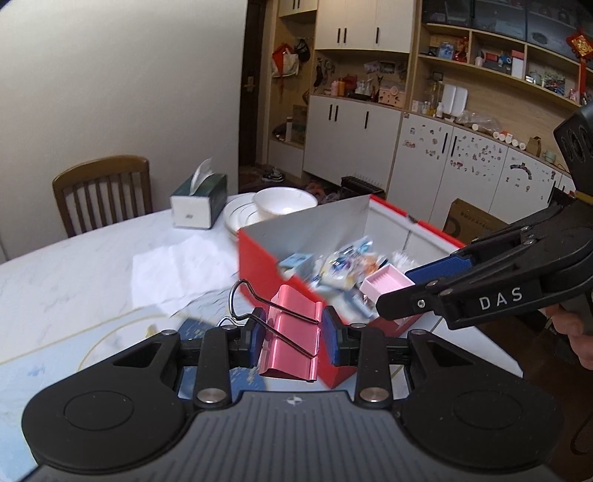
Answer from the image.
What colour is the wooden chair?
Brown
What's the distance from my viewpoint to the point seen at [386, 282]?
8.0 inches
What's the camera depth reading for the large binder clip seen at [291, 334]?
5.7 inches
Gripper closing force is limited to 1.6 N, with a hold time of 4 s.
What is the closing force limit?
1.6 N
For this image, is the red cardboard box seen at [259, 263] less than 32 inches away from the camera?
yes
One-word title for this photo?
Gripping
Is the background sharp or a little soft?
A little soft
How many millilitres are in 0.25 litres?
250 millilitres
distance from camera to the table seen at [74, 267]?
15.9 inches
